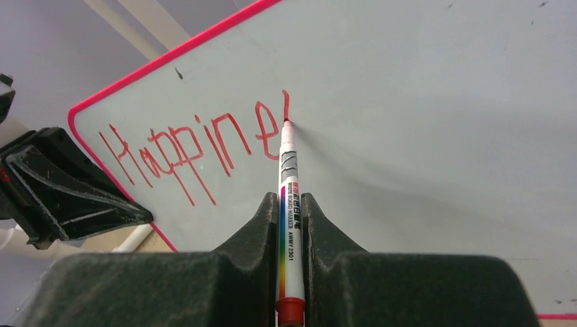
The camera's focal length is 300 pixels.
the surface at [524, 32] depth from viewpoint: 14.0 centimeters
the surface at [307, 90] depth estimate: 18.9 centimeters
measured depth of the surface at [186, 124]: 23.3 centimeters
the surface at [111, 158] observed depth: 28.1 centimeters
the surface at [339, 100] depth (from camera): 18.6 centimeters
